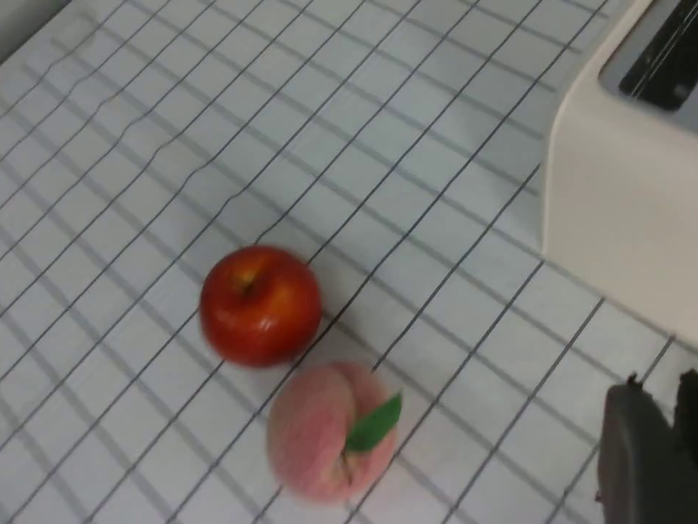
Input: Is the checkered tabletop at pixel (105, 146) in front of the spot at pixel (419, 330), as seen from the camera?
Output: No
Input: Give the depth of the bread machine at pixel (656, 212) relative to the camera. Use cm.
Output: 30.4 centimeters
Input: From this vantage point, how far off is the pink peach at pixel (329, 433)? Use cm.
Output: 37.9 centimeters
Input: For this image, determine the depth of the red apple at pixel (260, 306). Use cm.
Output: 43.6 centimeters
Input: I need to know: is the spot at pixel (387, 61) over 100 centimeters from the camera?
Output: No
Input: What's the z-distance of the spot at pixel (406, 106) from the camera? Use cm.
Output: 57.4 centimeters
